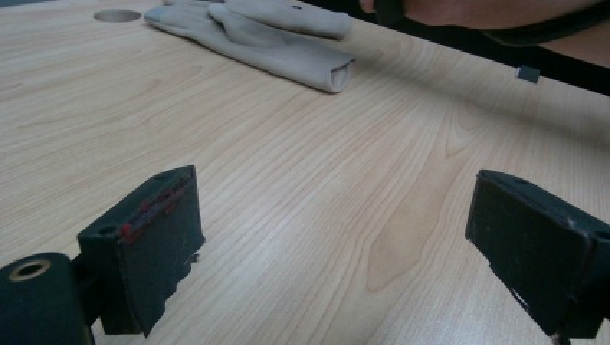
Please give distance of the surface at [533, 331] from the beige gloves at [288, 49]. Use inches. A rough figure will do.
11
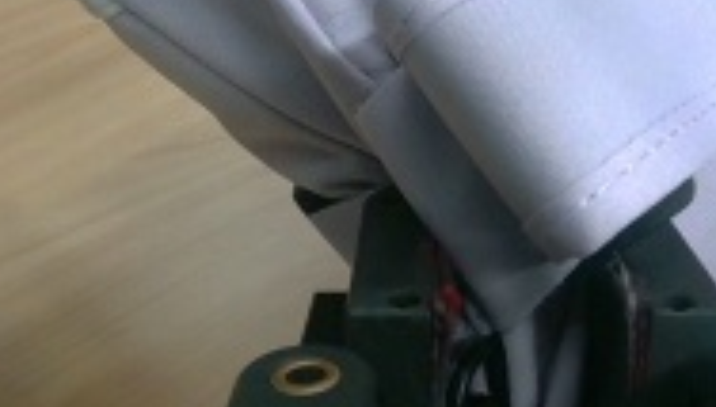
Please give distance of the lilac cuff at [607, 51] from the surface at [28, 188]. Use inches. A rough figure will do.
9
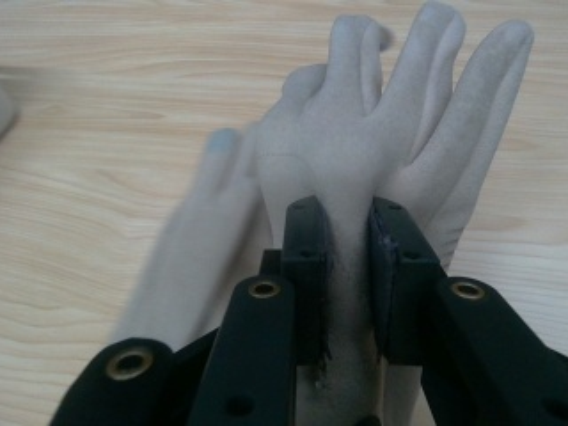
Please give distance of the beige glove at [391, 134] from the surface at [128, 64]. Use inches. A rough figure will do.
12
